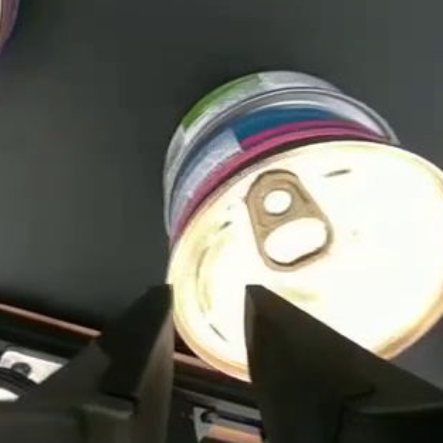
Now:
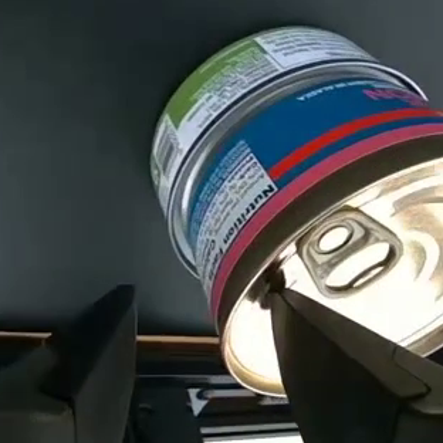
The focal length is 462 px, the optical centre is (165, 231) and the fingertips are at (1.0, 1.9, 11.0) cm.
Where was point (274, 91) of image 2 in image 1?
[260, 103]
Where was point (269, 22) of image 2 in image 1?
[273, 67]
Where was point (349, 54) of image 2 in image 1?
[325, 88]
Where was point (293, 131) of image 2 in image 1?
[265, 121]
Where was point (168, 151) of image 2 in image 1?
[176, 151]
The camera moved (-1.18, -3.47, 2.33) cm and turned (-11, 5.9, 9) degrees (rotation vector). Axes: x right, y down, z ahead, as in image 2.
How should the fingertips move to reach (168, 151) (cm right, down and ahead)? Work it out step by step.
Same point in image 1: (176, 151)
Lens distortion: small
With the camera's turn undone = (176, 151) rotated by (11, -5.9, -9) degrees = (107, 58)
Disparity in y = 58 - 151 = -93 px
Pixels from centre = 58 - 231 = -173 px
Depth = (focal length · move down - pixels from centre · move ahead) / disparity = (462 · (-3.47) - (-173) · 2.33) / (-93) = (-1603.14 - (-403.09)) / (-93) = -1200.05 / (-93) = 12.9 cm
Right of the camera = (x - centre x) · depth / focal length = (168 - 165) · 12.9 / 462 = 0.1 cm
Down from the camera = (y - centre y) · depth / focal length = (151 - 231) · 12.9 / 462 = -2.2 cm
From the fingertips = (right, down, depth) - fingertips = (0.1, -2.2, 12.9) - (1.0, 1.9, 11.0) = (-0.9, -4.1, 1.9) cm
If I closed now, would that point be between the fingertips? no
